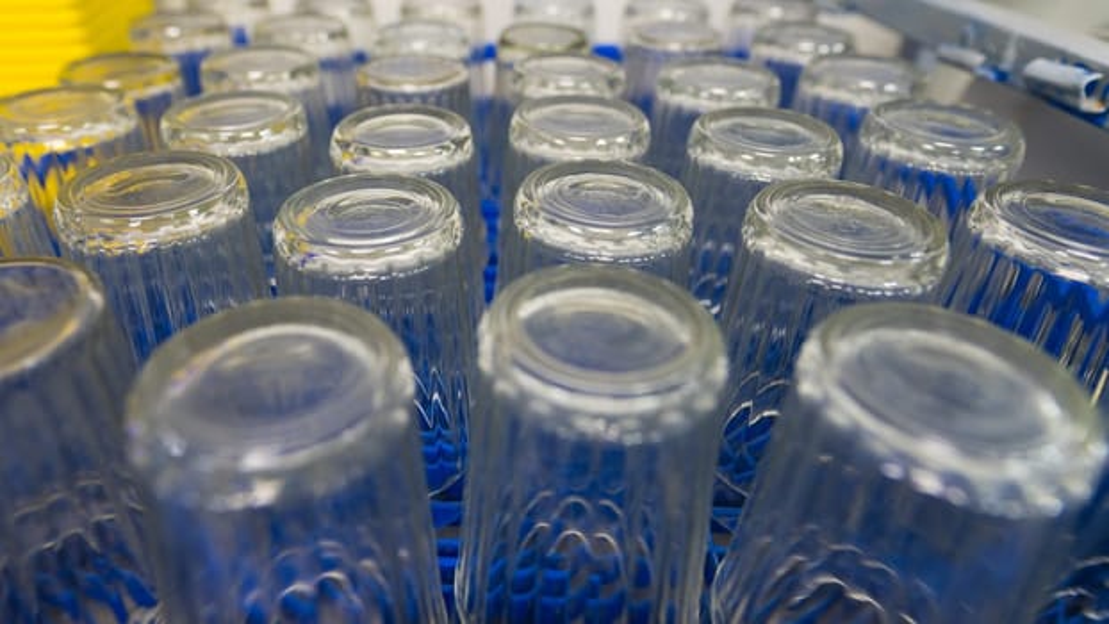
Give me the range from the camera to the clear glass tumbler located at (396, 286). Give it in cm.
About 27.2 cm.
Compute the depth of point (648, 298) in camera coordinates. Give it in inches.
About 9.5 in.
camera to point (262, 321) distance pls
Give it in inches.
About 9.1 in.
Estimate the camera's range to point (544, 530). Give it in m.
About 0.247 m.
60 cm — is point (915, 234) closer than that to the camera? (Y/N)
Y.
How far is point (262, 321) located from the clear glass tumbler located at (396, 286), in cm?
About 5.0 cm.
